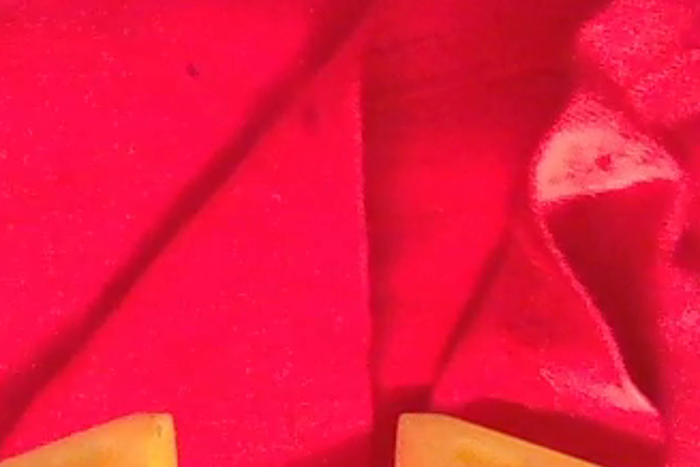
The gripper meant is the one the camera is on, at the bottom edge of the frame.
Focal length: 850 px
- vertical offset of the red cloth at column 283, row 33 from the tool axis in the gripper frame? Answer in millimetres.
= 33 up
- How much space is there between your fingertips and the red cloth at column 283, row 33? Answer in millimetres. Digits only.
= 57
